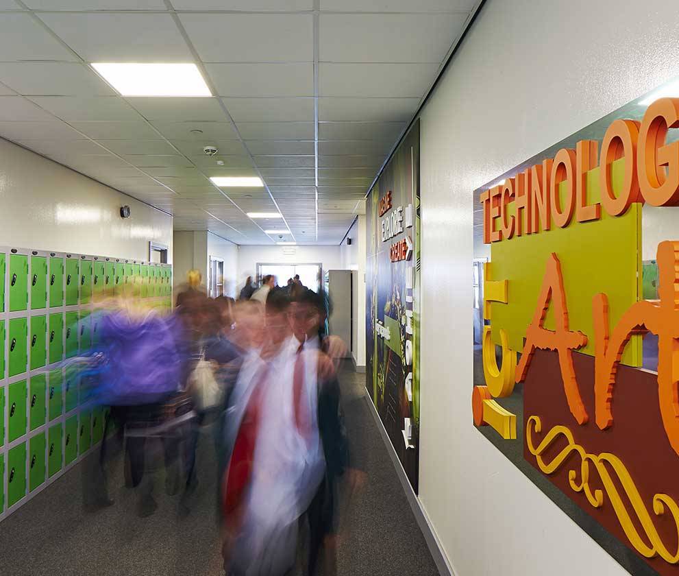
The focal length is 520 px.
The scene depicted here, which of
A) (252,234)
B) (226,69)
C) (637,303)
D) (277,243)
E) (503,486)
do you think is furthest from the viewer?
(277,243)

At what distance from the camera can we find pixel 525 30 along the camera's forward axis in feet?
6.07

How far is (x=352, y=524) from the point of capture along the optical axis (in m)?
3.54

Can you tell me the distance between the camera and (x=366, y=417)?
6.33 meters

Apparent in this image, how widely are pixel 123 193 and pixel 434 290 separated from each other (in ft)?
16.9

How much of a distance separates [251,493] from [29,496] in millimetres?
2820

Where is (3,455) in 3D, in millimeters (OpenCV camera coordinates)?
(-2352, 1174, 3617)

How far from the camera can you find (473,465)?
2445mm

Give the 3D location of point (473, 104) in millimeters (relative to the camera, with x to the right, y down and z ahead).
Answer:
(645, -880, 2479)

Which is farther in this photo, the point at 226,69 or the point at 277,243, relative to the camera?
the point at 277,243

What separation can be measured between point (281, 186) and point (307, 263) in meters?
11.7

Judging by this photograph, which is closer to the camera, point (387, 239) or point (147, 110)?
point (147, 110)

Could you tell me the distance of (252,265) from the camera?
58.7ft

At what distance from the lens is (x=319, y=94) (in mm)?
3359

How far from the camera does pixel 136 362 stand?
12.0ft

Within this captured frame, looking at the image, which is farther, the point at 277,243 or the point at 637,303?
the point at 277,243

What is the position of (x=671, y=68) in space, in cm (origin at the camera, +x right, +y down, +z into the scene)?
(69, -45, 107)

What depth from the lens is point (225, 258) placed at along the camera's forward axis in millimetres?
15578

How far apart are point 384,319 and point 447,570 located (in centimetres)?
311

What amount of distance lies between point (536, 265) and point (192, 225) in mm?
10279

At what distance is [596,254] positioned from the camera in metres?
1.33

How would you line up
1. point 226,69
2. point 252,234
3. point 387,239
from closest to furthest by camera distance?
point 226,69
point 387,239
point 252,234

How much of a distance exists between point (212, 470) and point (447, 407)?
253 centimetres
